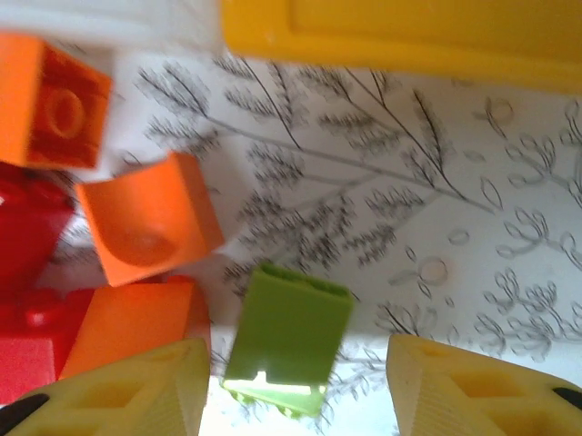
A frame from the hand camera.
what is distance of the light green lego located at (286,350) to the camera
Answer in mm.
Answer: 105mm
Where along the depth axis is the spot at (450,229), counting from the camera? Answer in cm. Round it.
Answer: 11cm
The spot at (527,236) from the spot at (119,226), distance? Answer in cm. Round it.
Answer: 13cm
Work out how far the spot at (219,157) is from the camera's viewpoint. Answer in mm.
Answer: 117mm
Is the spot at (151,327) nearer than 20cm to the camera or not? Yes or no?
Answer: yes
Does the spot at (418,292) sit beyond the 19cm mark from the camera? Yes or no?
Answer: no
